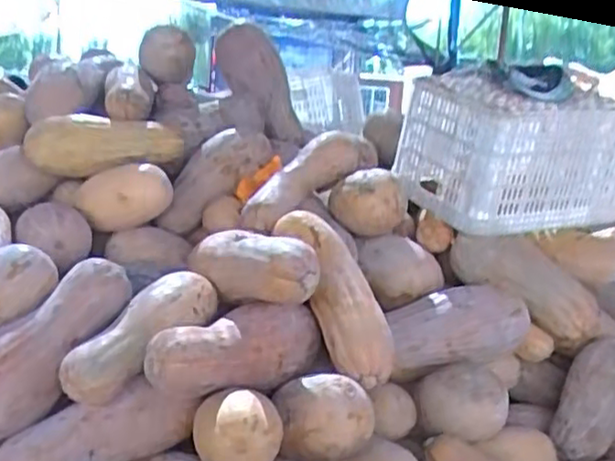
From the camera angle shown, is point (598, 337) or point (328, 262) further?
point (598, 337)

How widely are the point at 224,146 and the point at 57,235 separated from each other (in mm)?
496

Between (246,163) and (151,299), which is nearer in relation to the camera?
(151,299)

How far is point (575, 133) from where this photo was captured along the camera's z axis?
1780mm

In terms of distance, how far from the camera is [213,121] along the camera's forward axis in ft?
5.92

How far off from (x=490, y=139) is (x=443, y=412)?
621mm

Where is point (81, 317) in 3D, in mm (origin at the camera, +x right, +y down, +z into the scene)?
(-410, 159, 1256)

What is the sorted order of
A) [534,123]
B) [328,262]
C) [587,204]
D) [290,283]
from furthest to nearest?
1. [587,204]
2. [534,123]
3. [328,262]
4. [290,283]

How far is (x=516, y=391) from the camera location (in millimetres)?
1777

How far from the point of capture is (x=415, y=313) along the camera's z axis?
1530 millimetres

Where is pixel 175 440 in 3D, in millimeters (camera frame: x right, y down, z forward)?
(-237, 377, 1248)

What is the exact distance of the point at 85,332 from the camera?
1.25 m

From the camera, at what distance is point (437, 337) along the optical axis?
148.5 centimetres

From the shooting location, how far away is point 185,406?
1225mm

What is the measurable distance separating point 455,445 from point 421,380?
18.1cm

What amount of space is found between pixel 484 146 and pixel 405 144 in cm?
26.9

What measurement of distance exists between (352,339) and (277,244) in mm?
301

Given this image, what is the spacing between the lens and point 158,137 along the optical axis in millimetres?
1560

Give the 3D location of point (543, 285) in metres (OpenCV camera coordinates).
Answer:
(0.584, 0.138, 1.769)

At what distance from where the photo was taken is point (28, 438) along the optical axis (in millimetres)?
1170

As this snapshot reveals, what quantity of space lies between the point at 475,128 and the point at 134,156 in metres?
0.81

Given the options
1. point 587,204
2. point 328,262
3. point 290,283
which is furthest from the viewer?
point 587,204
